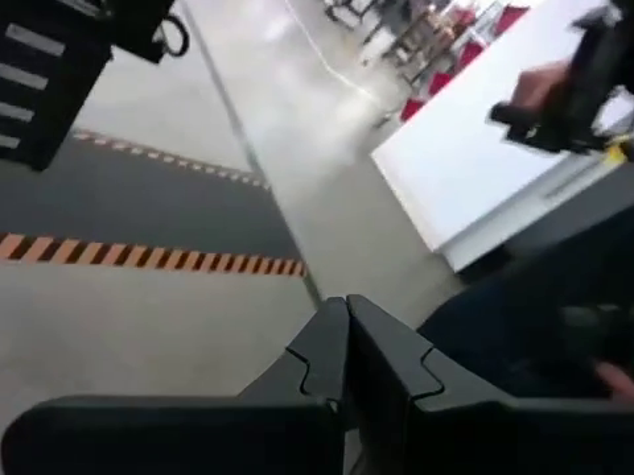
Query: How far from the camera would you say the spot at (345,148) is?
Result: 119.3 in
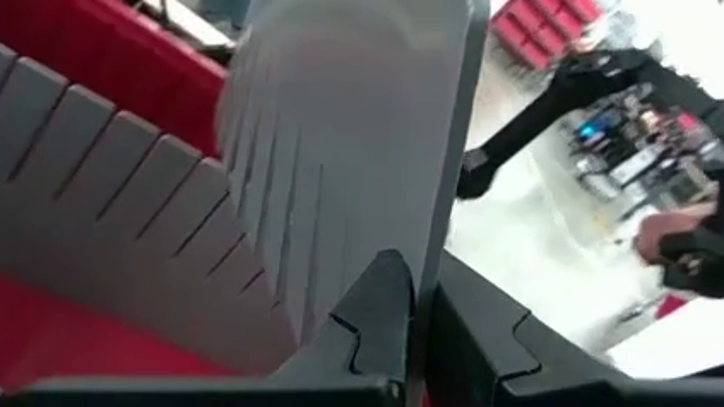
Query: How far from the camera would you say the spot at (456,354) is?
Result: 3.0 in
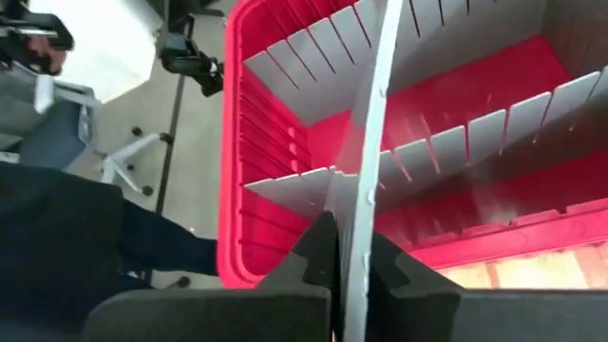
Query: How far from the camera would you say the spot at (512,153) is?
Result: 11.2 in
